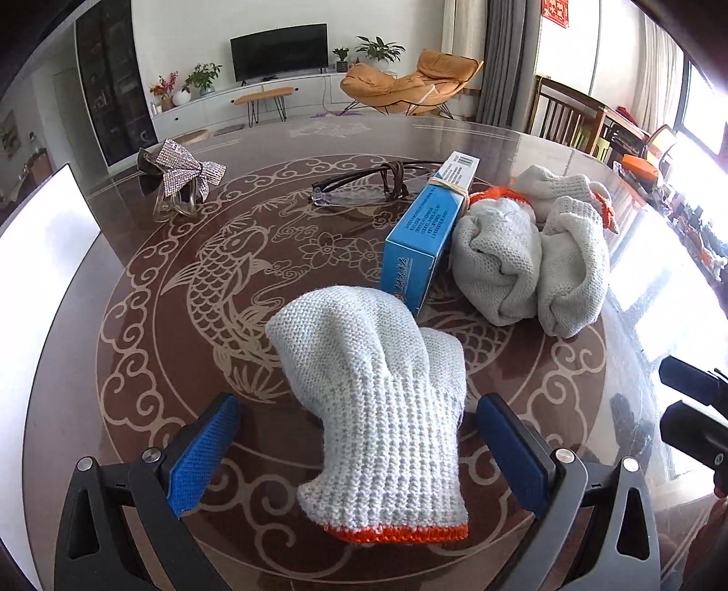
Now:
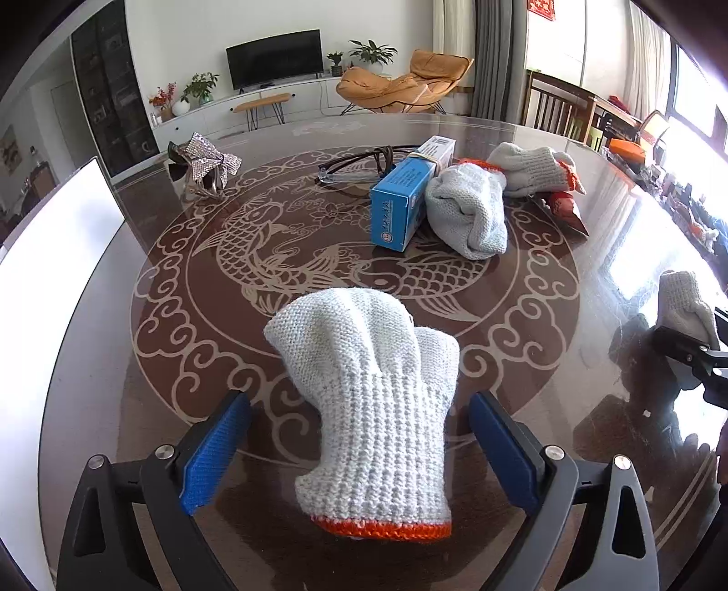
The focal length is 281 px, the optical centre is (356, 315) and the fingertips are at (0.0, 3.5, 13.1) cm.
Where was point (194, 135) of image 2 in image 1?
[167, 141]
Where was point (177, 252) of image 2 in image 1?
[145, 285]
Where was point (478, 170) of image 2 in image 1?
[521, 213]
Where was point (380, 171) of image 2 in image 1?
[387, 191]
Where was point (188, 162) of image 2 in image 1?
[162, 171]
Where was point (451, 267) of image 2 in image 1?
[470, 336]
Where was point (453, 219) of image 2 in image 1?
[487, 277]
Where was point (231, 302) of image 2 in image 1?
[200, 372]
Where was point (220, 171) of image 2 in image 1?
[199, 183]
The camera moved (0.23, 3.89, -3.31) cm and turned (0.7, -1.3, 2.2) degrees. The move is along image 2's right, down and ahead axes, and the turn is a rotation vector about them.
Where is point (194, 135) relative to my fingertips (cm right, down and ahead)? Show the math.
Same point in image 1: (167, 141)
Lens distortion: too large to triangulate
Depth ≈ 17.5 cm
Right of the camera ≈ -14.0 cm
Down from the camera ≈ -15.6 cm
From the fingertips = (right, down, depth) - fingertips = (-14.0, -15.6, 17.5) - (0.0, 3.5, 13.1) = (-14.0, -19.1, 4.4) cm
Would closing now pinch that exact spot? no
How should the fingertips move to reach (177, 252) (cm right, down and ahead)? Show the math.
Same point in image 1: (145, 285)
Lens distortion: too large to triangulate
Depth ≈ 19.1 cm
Right of the camera ≈ -14.7 cm
Down from the camera ≈ -5.2 cm
From the fingertips = (right, down, depth) - fingertips = (-14.7, -5.2, 19.1) - (0.0, 3.5, 13.1) = (-14.7, -8.7, 6.0) cm
Would closing now pinch that exact spot? no
